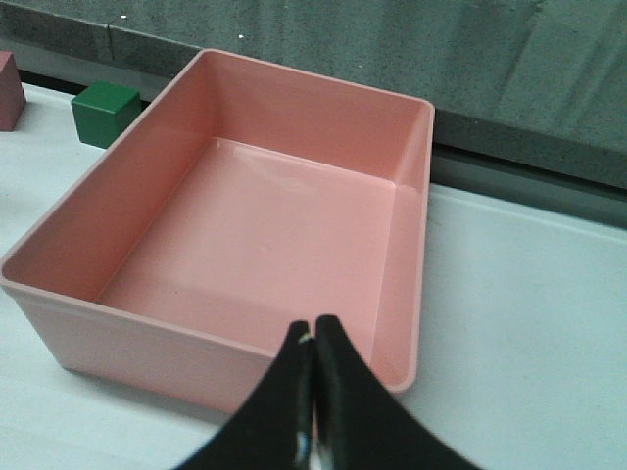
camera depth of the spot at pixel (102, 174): 35 centimeters
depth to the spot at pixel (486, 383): 38 centimeters
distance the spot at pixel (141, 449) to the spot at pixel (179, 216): 21 centimeters
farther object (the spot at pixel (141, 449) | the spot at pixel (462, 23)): the spot at pixel (462, 23)
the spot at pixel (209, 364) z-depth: 28 centimeters
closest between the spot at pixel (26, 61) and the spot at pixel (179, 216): the spot at pixel (179, 216)
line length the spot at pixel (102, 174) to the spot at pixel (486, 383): 33 centimeters
